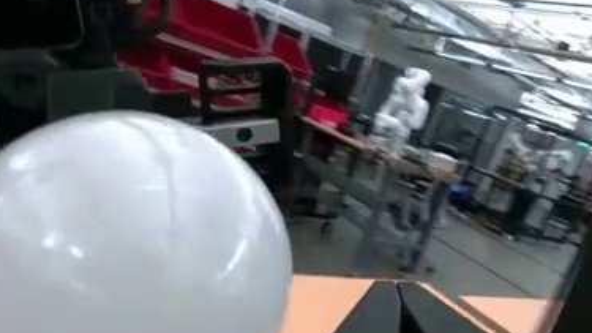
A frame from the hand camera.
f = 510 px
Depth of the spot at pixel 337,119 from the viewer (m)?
4.09 meters.
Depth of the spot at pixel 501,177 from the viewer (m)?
5.81 meters.
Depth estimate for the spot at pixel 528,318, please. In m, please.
1.53 meters.
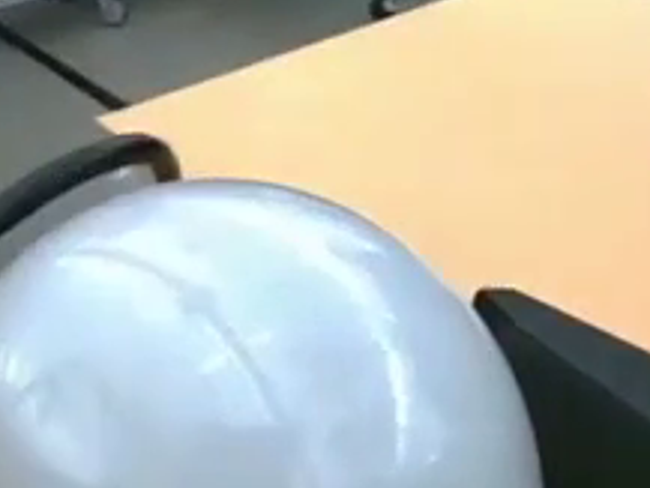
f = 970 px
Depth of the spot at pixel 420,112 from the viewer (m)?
1.02 meters.
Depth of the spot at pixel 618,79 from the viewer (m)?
1.07 meters.
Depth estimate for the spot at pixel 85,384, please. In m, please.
0.08 meters.
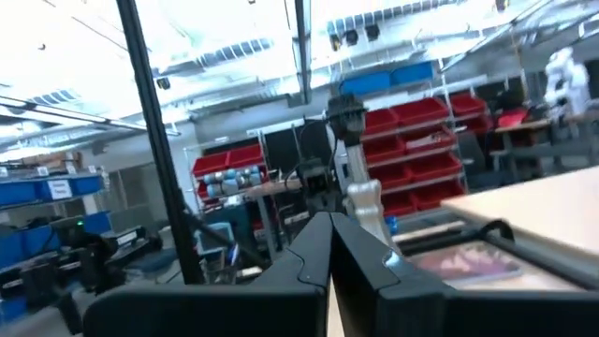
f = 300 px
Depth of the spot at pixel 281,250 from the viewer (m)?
2.79 meters.
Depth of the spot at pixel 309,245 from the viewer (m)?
0.08 meters.
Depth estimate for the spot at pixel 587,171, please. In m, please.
1.06 meters.
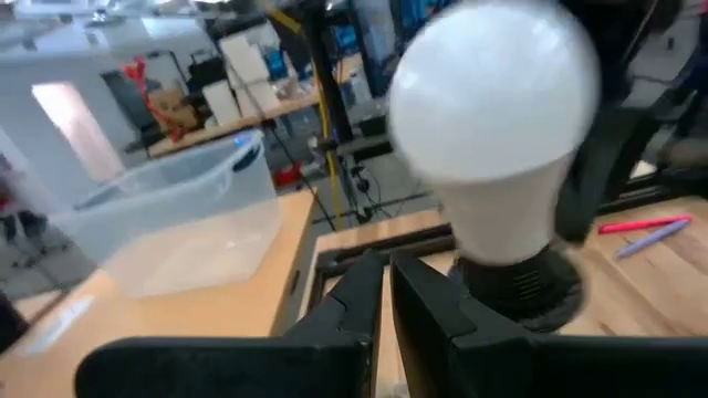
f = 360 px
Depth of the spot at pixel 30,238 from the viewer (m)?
4.33 meters.
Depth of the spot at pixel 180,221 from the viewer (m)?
0.75 meters.
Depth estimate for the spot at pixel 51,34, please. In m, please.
4.38 meters.
